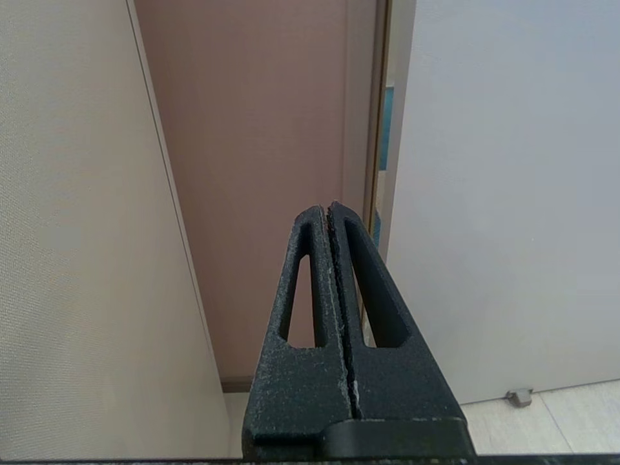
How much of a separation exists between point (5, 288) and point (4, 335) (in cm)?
2.6

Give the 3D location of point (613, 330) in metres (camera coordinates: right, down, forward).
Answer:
(0.567, 0.183, 0.800)

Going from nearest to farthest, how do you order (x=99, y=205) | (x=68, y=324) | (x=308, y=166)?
(x=68, y=324)
(x=99, y=205)
(x=308, y=166)

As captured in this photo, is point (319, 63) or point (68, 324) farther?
point (319, 63)

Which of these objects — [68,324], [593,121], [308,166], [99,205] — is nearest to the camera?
[68,324]

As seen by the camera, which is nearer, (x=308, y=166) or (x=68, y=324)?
(x=68, y=324)

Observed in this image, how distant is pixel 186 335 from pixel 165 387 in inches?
4.86

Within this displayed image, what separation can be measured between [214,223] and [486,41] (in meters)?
0.47

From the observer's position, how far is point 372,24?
557 mm

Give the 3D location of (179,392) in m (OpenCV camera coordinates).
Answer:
(-0.171, 0.210, 0.536)

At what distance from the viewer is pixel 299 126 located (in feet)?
2.08

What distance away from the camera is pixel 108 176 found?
1.209ft

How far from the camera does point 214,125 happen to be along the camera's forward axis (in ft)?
2.03

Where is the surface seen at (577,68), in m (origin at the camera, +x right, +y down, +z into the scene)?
(0.311, -0.192, 0.502)

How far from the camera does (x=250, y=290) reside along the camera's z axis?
0.81 metres

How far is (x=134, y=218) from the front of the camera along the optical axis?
0.43m

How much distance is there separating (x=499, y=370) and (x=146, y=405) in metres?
0.69

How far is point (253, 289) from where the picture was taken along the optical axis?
80.3 cm

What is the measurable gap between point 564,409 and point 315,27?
0.87m

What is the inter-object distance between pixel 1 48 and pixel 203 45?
0.36 m

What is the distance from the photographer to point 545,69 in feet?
1.64

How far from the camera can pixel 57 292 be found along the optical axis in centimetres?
27.0
